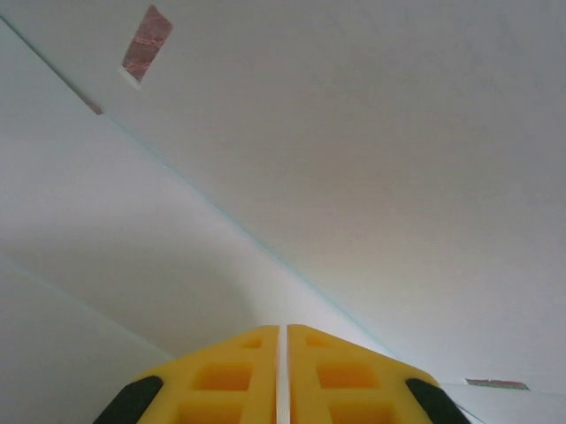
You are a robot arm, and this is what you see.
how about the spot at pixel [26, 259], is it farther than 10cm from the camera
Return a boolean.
false

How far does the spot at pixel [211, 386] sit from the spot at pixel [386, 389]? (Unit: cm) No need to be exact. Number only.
3

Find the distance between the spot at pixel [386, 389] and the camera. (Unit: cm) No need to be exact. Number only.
6

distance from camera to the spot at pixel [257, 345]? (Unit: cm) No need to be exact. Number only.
8

